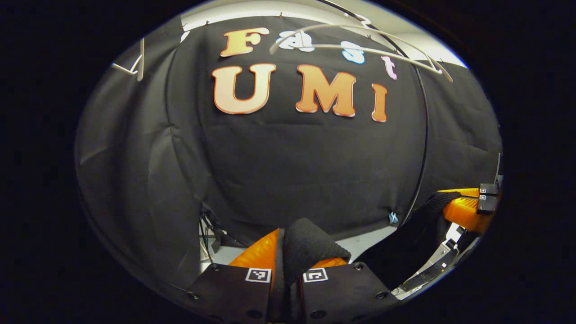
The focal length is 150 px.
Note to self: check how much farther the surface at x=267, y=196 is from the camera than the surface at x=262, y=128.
14.5 cm
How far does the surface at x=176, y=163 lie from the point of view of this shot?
59.7 cm
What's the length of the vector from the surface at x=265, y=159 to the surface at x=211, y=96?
49.4 cm
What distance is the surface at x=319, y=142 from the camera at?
72.4 cm
